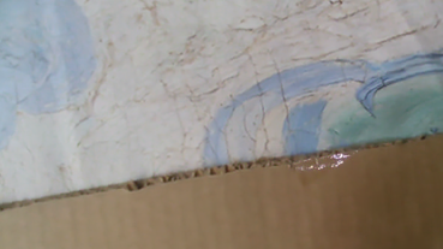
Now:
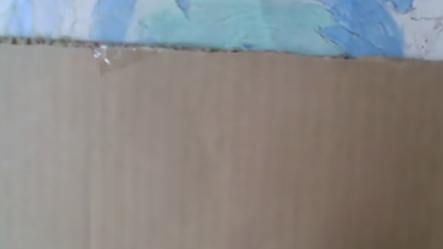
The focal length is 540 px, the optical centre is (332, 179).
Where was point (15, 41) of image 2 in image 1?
[213, 171]
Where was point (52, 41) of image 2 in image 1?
[249, 164]
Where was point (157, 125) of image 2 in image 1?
[364, 221]
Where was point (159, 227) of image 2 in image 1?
out of view
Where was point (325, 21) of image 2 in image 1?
out of view
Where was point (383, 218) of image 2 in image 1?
out of view
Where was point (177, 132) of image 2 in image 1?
[384, 224]
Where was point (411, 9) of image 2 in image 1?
out of view
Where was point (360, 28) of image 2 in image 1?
out of view
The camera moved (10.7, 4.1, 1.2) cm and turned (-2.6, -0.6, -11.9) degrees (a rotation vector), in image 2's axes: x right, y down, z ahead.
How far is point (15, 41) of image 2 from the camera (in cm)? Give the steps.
Match in image 1: (213, 171)
Lens distortion: small
Without the rotation = (213, 171) rotated by (2.6, 0.6, 11.9) degrees = (225, 123)
Disparity in x = 225 - 15 = 210 px
Pixels from centre = 225 - 332 = -107 px
Depth = (focal length · move right - pixels from centre · move ahead) / disparity = (540 · 10.7 - (-107) · 1.2) / 210 = (5778 - (-128.4)) / 210 = 5906.4 / 210 = 28.1 cm
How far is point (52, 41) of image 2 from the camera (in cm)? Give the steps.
Match in image 1: (249, 164)
Lens distortion: small
Without the rotation = (249, 164) rotated by (2.6, 0.6, 11.9) degrees = (262, 123)
Disparity in x = 262 - 52 = 210 px
Pixels from centre = 262 - 332 = -70 px
Depth = (focal length · move right - pixels from centre · move ahead) / disparity = (540 · 10.7 - (-70) · 1.2) / 210 = (5778 - (-84)) / 210 = 5862 / 210 = 27.9 cm
